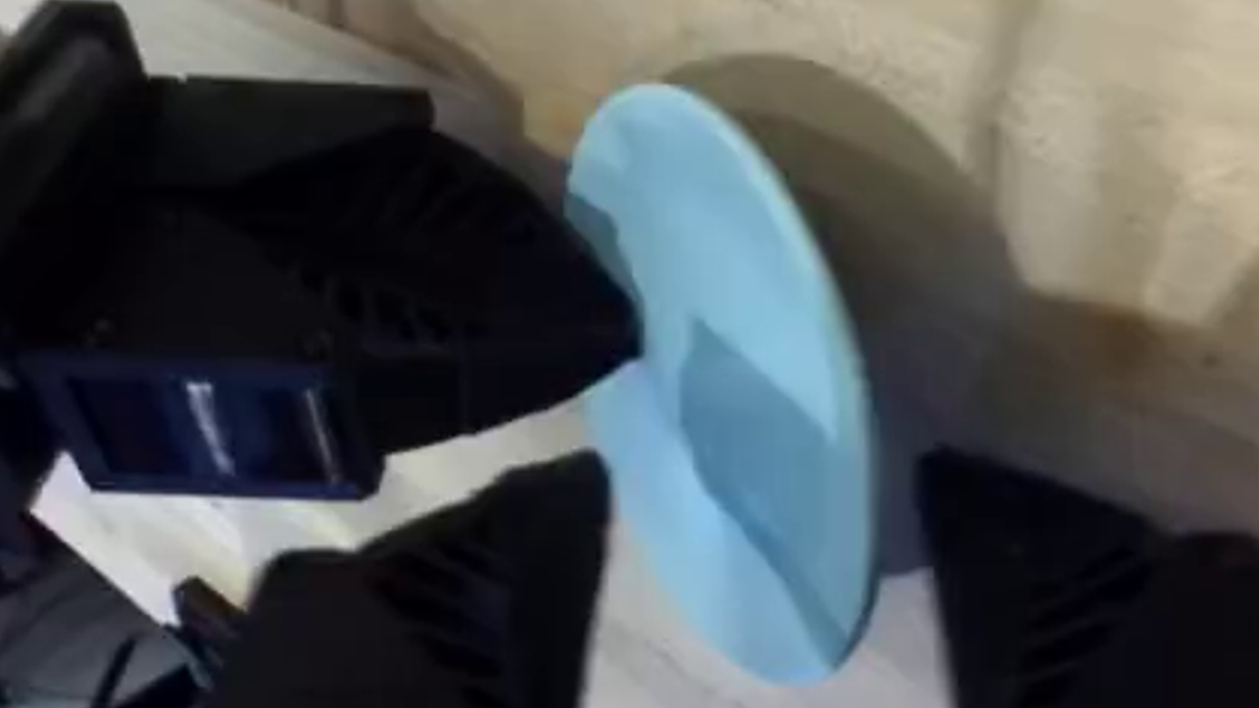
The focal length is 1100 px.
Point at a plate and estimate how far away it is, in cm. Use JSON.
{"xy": [736, 384], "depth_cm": 21.0}
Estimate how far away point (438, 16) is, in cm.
24.4
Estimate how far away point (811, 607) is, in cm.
19.9
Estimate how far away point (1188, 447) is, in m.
0.183
